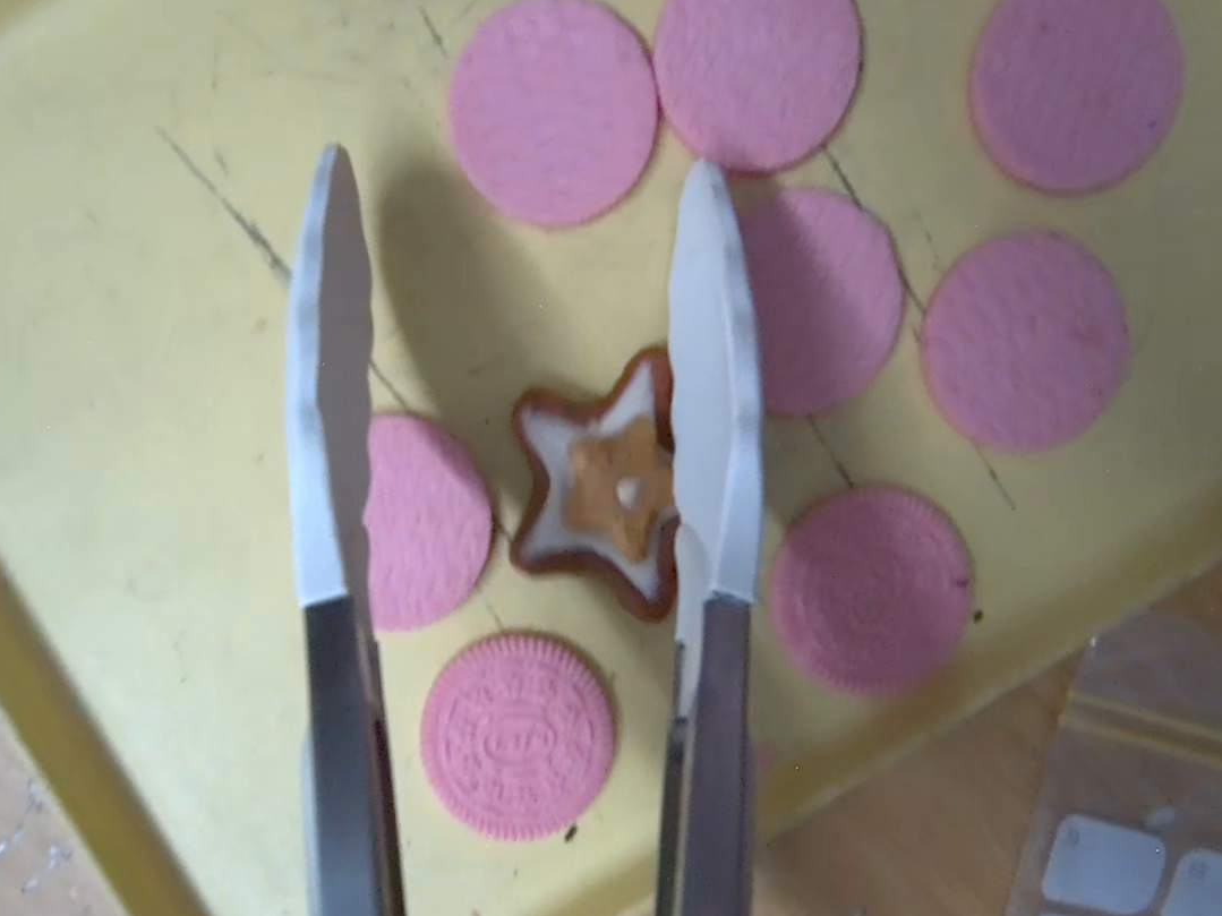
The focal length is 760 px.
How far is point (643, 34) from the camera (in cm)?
16.0
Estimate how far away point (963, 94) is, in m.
0.161
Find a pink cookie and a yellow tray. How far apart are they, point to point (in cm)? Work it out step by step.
Pink cookie: pixel (1082, 52), depth ≈ 16.0 cm
Yellow tray: pixel (24, 180), depth ≈ 15.9 cm
Offset in the image plane ≈ 22.3 cm
Depth offset = 16.0 − 15.9 = 0.1 cm
Total distance = √(offset in the image plane² + depth offset²) = √(22.3² + 0.1²) = 22.3 cm
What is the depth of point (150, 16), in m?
0.157
